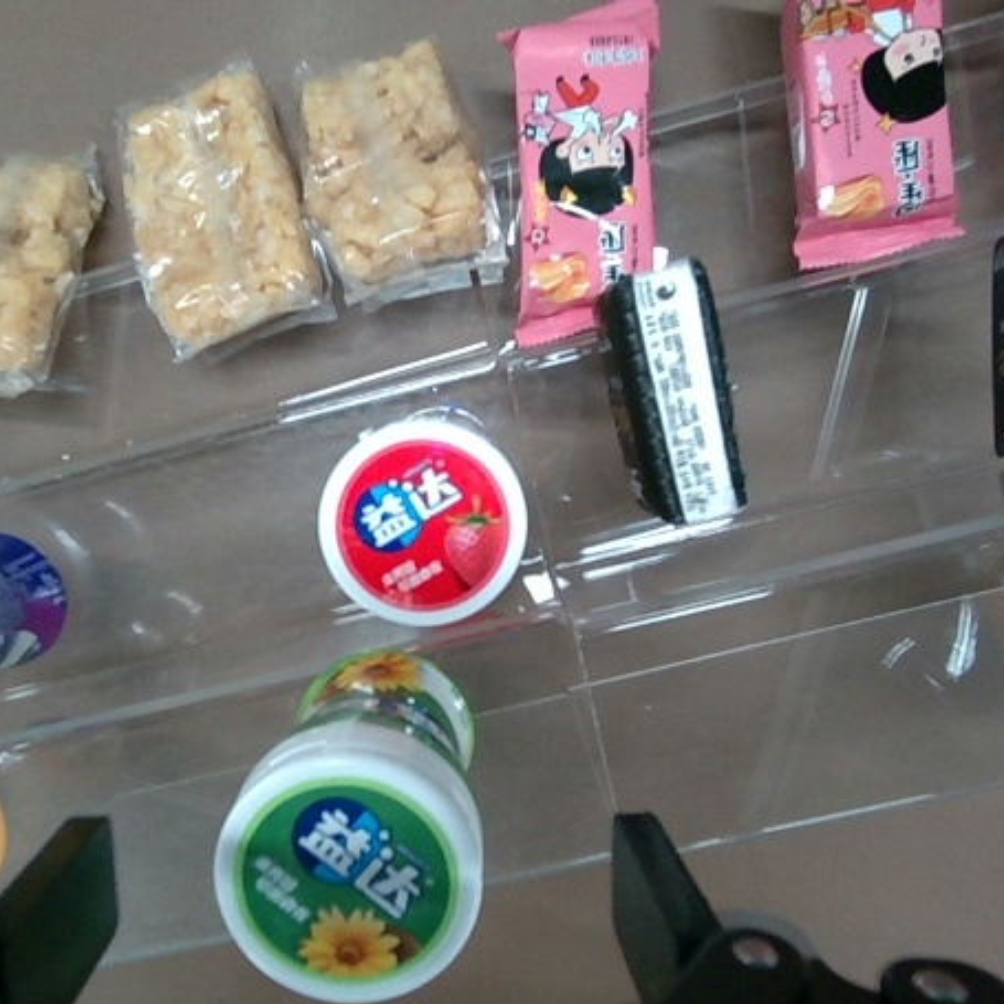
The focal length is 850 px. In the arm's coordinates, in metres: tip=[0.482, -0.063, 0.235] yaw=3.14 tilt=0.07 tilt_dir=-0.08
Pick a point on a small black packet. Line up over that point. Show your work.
Small black packet: pixel (667, 376)
Spot straight below the gripper: (379, 795)
Offset right in the picture ≈ 0.073 m
Offset up in the picture ≈ 0.084 m
Picture right, in the arm's axes = (cos(yaw), sin(yaw)) = (cos(3.14), sin(3.14)) = (-1.000, 0.002)
Picture up, in the arm's axes = (-sin(yaw), cos(yaw)) = (-0.002, -1.000)
Move = offset right × picture right + offset up × picture up = 0.073 × (-1.000, 0.002) + 0.084 × (-0.002, -1.000) = (-0.073, -0.084) m
Goal = tip + move = (0.482, -0.063) + (-0.073, -0.084) = (0.409, -0.147) m
Length of the move = √((-0.073)² + (-0.084)²) = 0.111 m
Lined up already (within 0.02 m)? 0.111 ≥ 0.02, so no
